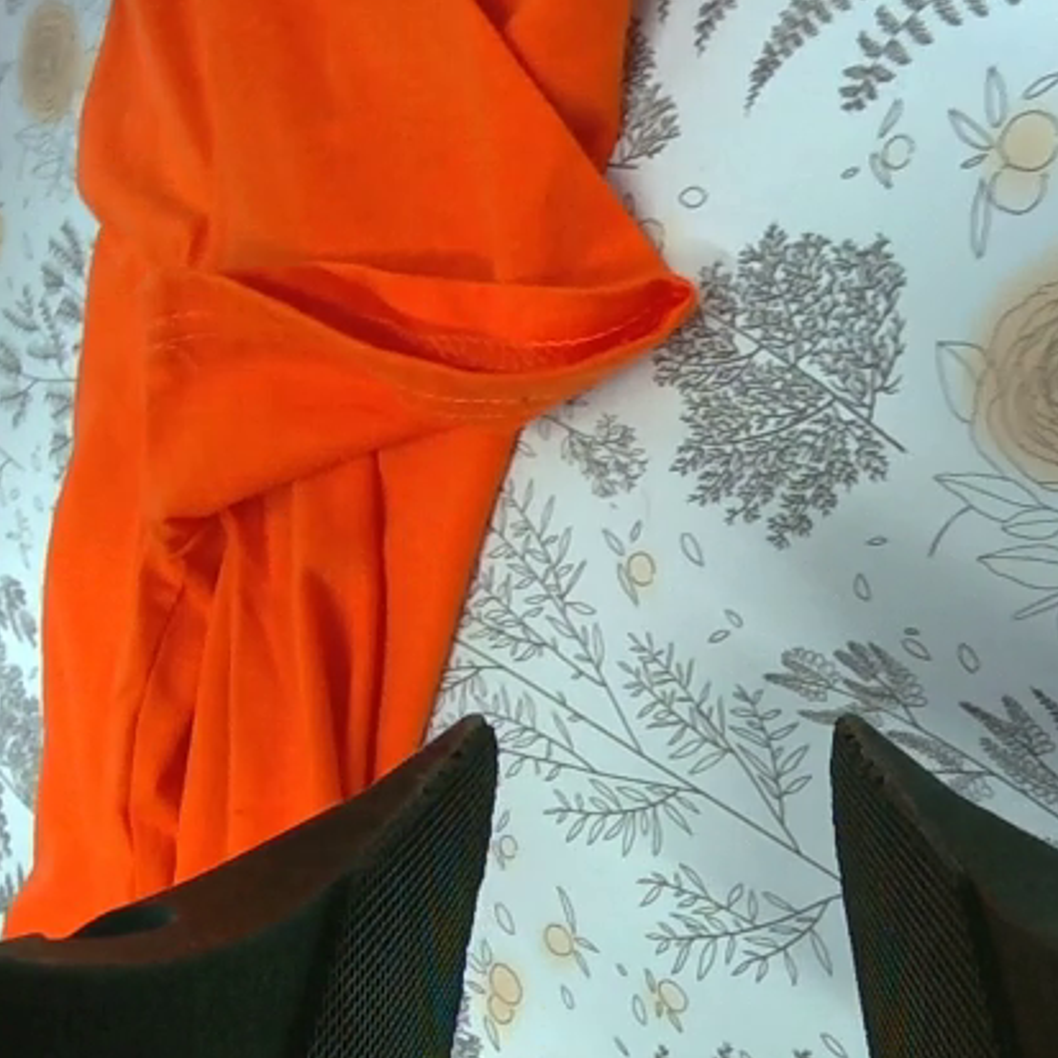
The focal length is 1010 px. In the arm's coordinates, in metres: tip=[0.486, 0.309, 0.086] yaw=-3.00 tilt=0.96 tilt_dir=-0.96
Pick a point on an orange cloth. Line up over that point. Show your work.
Orange cloth: pixel (370, 254)
Where the gripper would land: (838, 685)
Error right in the image: about -0.109 m
Error up in the image: about 0.097 m
Image right, in the arm's axes = (cos(yaw), sin(yaw)) = (cos(-3.00), sin(-3.00)) = (-0.990, -0.141)
Image up, in the arm's axes = (-sin(yaw), cos(yaw)) = (0.141, -0.990)
Move = error right * image right + error up * image up = -0.109 * (-0.990, -0.141) + 0.097 * (0.141, -0.990) = (0.122, -0.081) m
Target = tip + move = (0.486, 0.309) + (0.122, -0.081) = (0.608, 0.228) m
Length of the move = sqrt(0.122^2 + (-0.081)^2) = 0.146 m
Lined up before moving (within 0.02 m)? 0.146 >= 0.02, so no
